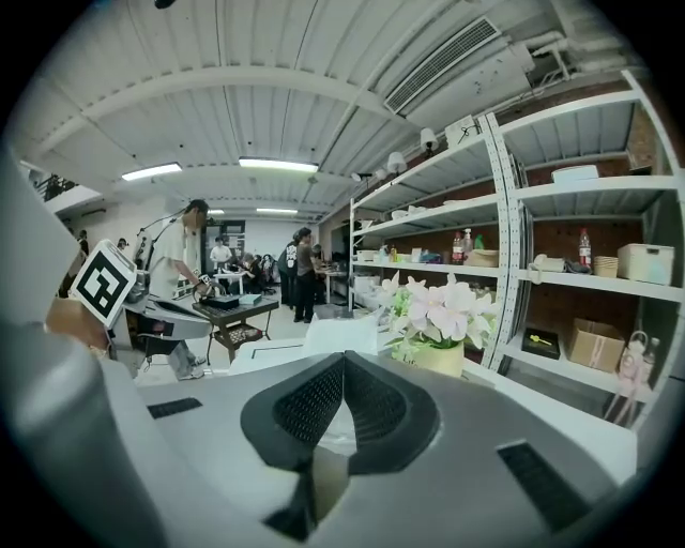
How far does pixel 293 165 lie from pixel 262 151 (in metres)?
0.690

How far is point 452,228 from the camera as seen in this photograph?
1.495 metres

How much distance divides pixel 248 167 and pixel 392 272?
318.5cm

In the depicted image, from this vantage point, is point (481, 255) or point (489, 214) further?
point (489, 214)

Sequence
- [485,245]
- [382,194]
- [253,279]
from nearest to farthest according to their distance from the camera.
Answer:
[485,245], [382,194], [253,279]

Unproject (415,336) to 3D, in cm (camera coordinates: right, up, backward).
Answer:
(11.5, -9.7, -23.6)

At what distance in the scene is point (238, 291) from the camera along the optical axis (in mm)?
3092

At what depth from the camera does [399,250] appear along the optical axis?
2295 mm

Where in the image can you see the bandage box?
(343, 333)

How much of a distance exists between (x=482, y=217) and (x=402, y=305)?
139.9 centimetres

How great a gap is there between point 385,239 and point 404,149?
1.548 m

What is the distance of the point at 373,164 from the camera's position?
2.698 m

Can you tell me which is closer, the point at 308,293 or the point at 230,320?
the point at 230,320

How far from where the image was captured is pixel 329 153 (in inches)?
93.81

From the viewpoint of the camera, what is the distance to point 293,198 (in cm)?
444.2

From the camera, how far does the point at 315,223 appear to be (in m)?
5.601

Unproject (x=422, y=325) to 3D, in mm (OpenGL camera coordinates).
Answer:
(105, -67, -197)

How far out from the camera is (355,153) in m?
2.384
